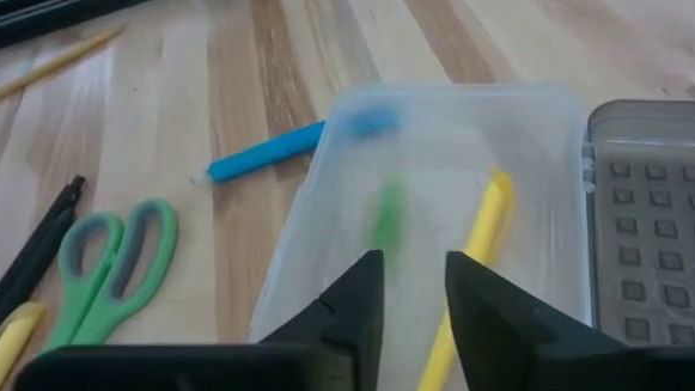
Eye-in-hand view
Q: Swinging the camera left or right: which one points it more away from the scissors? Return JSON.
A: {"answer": "right"}
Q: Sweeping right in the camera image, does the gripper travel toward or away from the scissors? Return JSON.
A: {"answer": "away from"}
